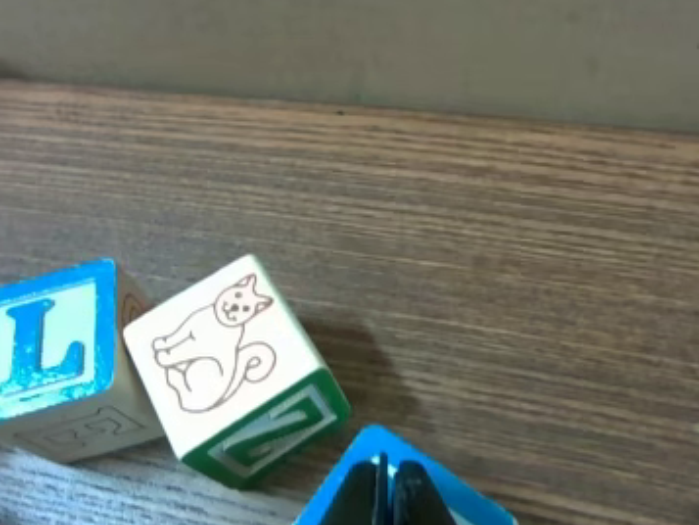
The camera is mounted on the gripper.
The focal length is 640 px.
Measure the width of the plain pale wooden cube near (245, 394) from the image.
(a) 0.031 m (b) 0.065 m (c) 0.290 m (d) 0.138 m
a
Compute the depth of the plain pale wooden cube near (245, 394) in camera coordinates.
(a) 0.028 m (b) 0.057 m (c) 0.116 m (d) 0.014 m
c
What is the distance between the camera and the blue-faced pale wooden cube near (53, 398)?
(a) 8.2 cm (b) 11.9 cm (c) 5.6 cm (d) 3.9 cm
b
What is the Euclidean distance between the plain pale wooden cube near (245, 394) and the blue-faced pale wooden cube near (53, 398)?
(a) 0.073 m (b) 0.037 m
b
